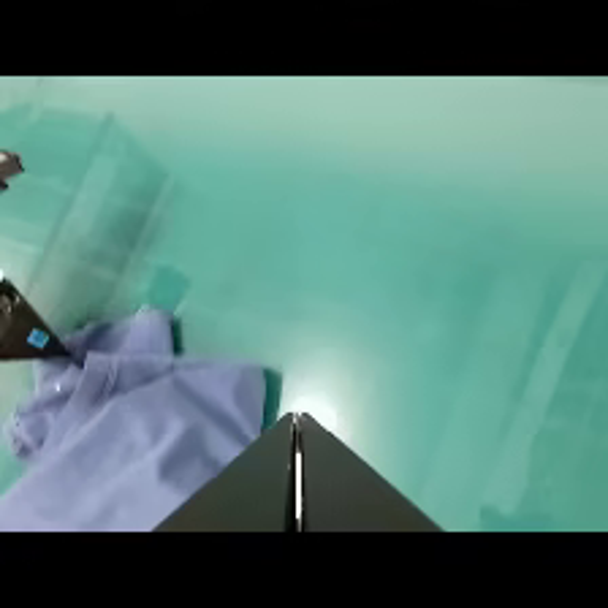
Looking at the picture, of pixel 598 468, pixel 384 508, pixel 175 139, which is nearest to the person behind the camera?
pixel 384 508

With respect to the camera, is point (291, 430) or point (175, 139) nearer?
point (291, 430)

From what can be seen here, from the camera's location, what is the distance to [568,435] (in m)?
0.453

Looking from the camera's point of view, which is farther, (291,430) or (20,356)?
(20,356)

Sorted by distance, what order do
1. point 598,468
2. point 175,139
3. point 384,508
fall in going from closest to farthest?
point 384,508 → point 598,468 → point 175,139

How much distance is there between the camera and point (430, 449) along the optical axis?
479 mm

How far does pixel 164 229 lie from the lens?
64.5cm

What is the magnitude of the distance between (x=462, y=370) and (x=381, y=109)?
0.267 meters

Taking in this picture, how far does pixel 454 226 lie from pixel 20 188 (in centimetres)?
50.3

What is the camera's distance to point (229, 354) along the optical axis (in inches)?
22.29

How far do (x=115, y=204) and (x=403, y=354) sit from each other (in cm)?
35.9

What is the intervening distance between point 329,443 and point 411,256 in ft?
1.380

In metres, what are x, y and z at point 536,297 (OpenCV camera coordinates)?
(0.216, -0.032, 0.494)

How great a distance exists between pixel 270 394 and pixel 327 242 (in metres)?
0.150

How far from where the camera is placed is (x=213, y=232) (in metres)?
0.622

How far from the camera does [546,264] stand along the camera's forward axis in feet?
1.634

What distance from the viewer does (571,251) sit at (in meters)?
0.495

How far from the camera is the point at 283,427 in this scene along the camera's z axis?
0.503 ft

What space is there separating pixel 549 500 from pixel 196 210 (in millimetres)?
415

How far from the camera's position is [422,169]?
0.561 metres

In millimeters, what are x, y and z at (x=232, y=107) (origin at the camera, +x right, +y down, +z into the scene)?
(-34, -245, 661)

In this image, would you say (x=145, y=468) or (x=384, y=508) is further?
(x=145, y=468)

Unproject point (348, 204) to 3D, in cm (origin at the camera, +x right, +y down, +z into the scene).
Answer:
(7.9, -12.3, 57.7)
